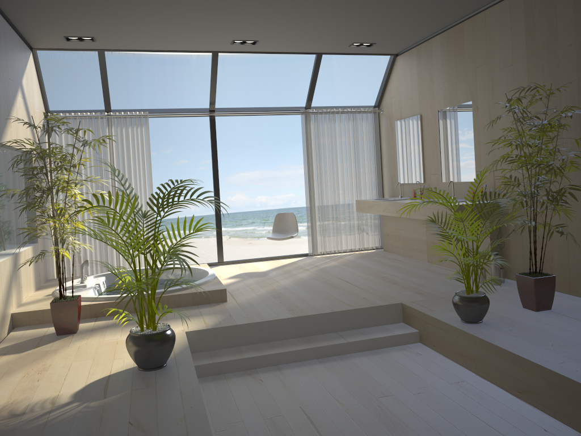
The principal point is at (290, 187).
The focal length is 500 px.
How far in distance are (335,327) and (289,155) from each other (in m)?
13.5

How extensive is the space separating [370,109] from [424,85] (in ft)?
4.06

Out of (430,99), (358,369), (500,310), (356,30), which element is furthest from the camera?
(430,99)

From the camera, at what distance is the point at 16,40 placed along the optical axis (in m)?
4.97

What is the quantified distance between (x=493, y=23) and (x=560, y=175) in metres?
2.01

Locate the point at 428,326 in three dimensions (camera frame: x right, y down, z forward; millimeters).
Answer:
(1076, 1085, 3928)

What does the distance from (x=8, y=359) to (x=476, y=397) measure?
3.06 m

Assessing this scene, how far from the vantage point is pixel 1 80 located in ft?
14.3

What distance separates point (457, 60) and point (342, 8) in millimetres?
1552

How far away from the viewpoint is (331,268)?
614cm

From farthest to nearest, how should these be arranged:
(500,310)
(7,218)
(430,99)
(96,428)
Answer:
1. (430,99)
2. (7,218)
3. (500,310)
4. (96,428)

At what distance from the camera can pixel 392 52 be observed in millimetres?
6789

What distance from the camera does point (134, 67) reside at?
53.6 ft

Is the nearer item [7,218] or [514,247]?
[7,218]

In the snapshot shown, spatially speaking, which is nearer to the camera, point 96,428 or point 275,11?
point 96,428

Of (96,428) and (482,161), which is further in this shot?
(482,161)

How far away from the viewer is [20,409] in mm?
2607

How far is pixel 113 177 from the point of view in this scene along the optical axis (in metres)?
6.42

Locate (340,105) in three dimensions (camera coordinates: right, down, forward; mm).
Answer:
(1741, -2860, 17415)

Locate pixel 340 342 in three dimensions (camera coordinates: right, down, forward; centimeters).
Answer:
(39, 120, 389)

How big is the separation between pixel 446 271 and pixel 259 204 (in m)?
12.1

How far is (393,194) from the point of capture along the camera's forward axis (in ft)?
23.8

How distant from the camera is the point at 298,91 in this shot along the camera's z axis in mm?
17401
